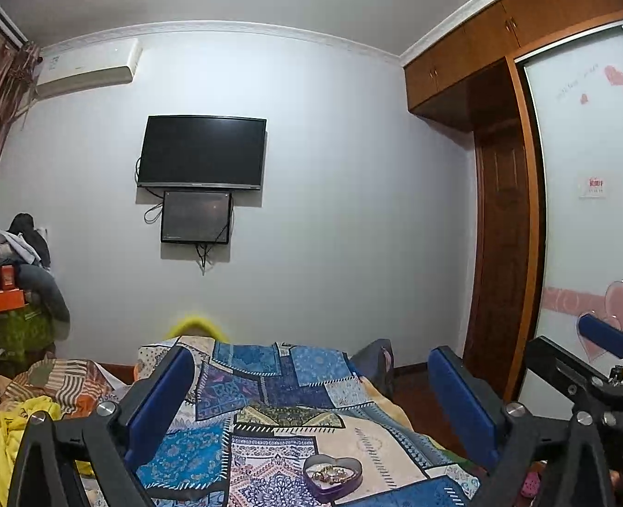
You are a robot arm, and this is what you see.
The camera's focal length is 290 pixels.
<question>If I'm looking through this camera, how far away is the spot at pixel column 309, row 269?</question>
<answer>Approx. 1.73 m</answer>
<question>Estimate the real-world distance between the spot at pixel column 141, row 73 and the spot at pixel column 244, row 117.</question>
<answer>Approx. 0.84 m</answer>
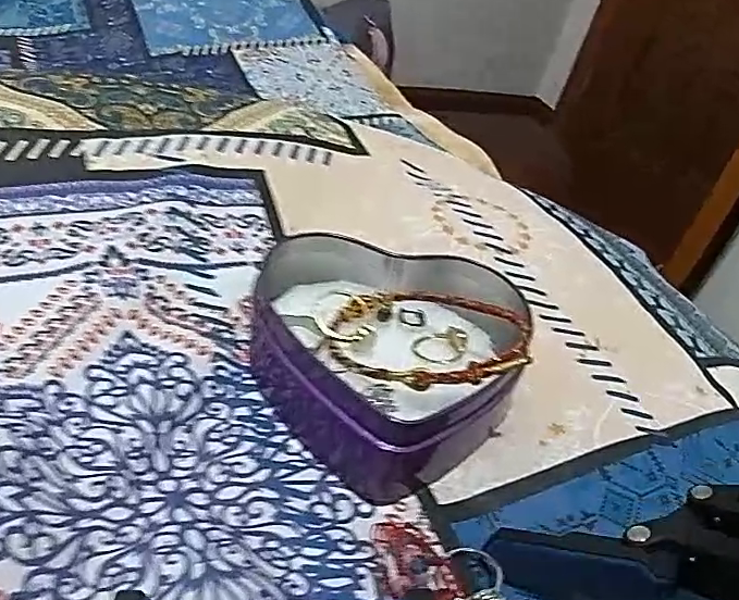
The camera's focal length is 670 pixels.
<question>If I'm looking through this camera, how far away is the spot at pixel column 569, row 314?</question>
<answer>Approx. 0.30 m</answer>
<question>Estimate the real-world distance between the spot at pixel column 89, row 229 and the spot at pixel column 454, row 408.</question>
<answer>Approx. 0.17 m</answer>
